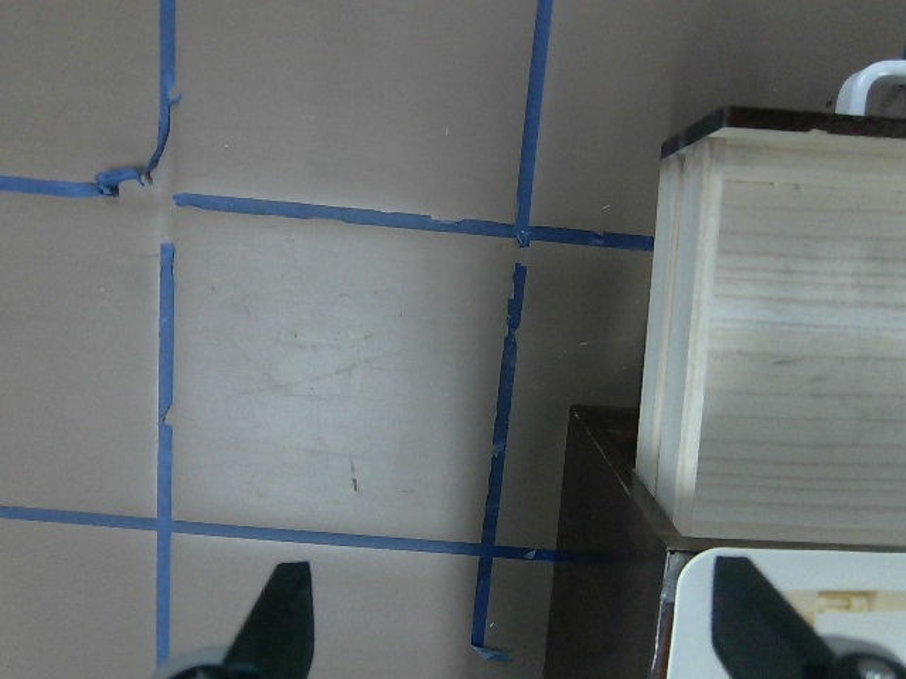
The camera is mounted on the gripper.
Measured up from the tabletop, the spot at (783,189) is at 113 millimetres.
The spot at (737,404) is 121 millimetres above the tabletop.
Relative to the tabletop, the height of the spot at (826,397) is 121 millimetres.
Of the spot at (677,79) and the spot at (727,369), the spot at (677,79) is lower.
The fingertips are 306 millimetres off the tabletop.
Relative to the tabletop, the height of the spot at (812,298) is 117 millimetres.
